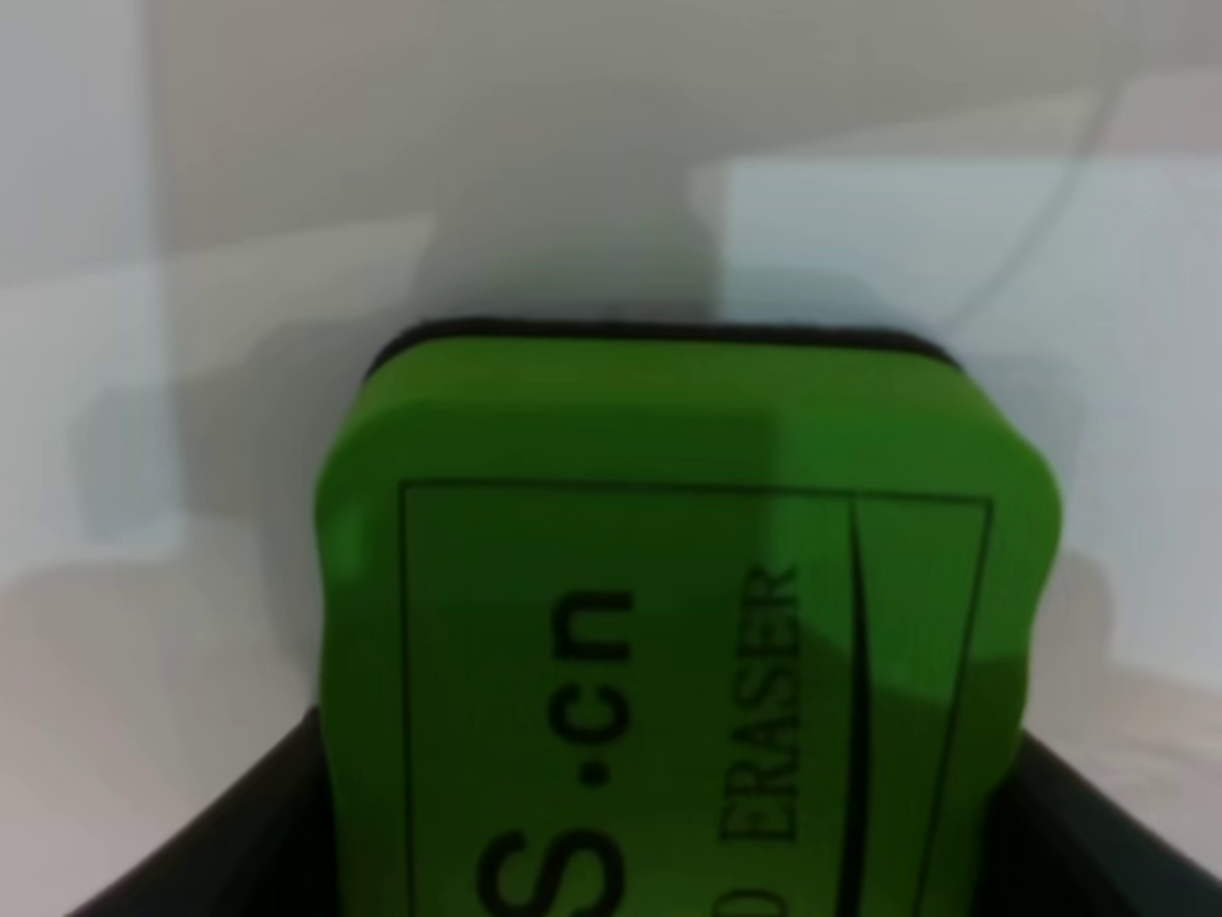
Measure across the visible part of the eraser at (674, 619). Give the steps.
True span ≈ 5.3 cm
Endpoints: (325, 619), (1033, 619)
Apparent span = 1033 - 325 = 708 px
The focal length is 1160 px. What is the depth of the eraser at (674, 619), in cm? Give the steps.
Depth = focal length * true span / apparent span = 1160 * 5.3 / 708 = 8.7 cm
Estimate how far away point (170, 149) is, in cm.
9.1
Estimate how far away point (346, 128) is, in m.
0.091
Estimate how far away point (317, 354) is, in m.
0.100
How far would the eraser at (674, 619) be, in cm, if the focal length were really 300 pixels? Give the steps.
Depth = focal length * true span / apparent span = 300 * 5.3 / 708 = 2.2 cm
